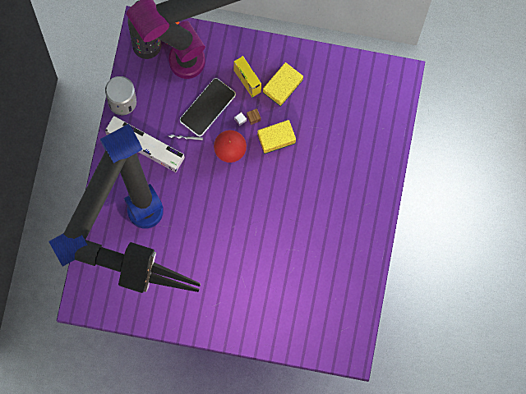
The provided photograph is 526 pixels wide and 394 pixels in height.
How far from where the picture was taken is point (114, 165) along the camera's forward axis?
382.9 cm

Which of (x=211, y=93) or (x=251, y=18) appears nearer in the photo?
(x=211, y=93)

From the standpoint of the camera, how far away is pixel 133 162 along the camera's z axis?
3896 mm

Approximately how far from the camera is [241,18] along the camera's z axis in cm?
527.5

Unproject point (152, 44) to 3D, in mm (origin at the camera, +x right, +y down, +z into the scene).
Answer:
(-283, -390, 4258)

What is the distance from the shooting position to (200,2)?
3.892m

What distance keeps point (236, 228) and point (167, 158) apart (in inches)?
9.92

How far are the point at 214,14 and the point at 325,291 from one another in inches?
54.10

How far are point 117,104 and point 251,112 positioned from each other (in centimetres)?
34.7

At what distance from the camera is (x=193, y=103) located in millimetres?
4319

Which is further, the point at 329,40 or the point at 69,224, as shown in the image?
the point at 329,40

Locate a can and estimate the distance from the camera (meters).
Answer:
[121,95], 4.216 meters

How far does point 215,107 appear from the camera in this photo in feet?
14.166

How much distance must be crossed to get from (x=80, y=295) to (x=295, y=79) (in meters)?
0.783

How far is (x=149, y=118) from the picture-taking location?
14.163ft

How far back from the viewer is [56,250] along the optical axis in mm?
3850

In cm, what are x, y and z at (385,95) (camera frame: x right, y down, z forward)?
(32.0, -26.4, 434.1)

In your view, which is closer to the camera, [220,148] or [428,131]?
[220,148]
